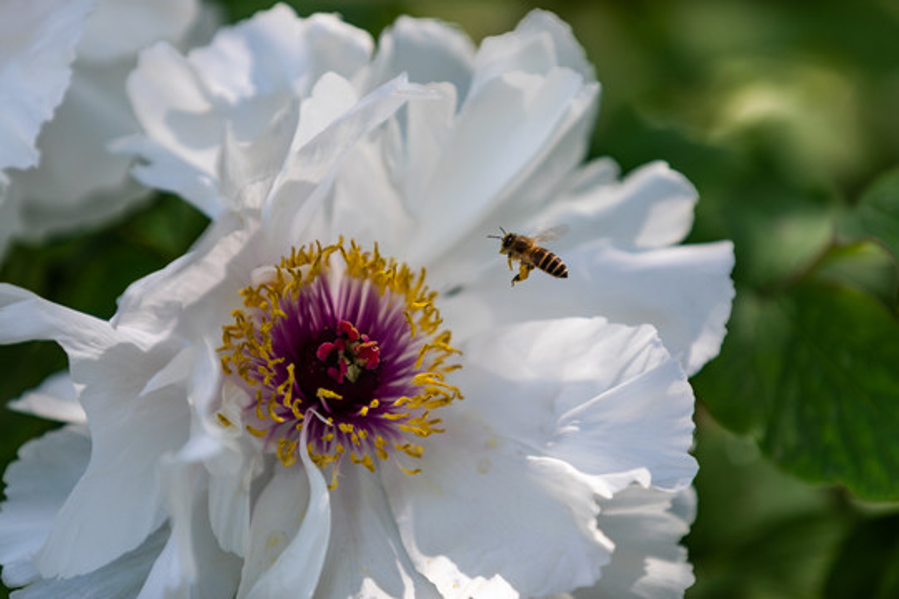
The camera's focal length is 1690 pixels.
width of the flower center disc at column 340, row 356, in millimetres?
40 mm wide.
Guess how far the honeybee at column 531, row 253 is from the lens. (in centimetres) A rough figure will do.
I'd estimate 27 cm.
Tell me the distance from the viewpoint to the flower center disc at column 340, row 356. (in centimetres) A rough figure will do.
The camera is 28 cm from the flower center disc at column 340, row 356.
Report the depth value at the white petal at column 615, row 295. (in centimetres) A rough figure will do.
I'd estimate 27 cm.
